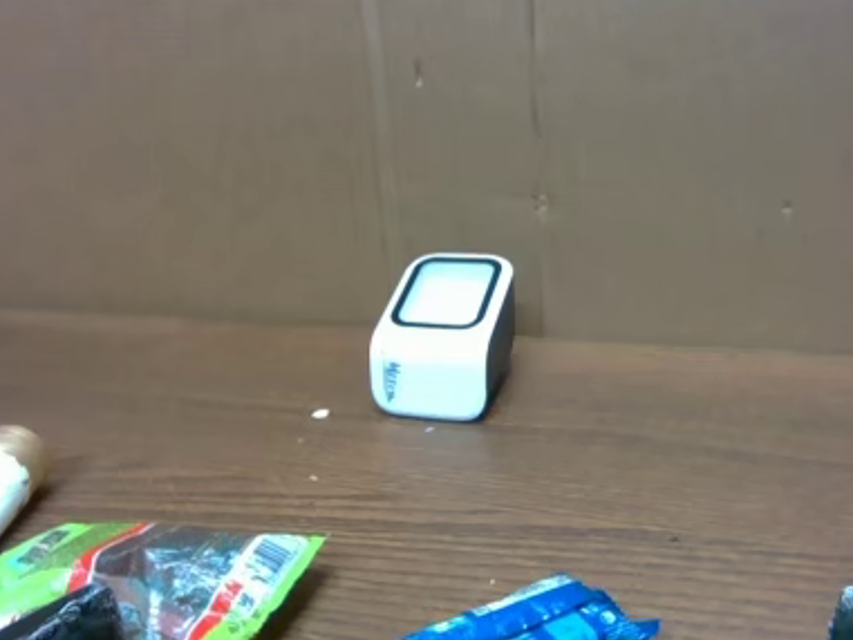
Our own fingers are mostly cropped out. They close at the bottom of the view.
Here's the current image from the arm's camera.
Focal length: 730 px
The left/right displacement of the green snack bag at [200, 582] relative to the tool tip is 0.131 meters to the left.
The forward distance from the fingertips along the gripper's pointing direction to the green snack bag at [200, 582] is 0.199 meters.
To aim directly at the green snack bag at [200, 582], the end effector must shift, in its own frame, down.
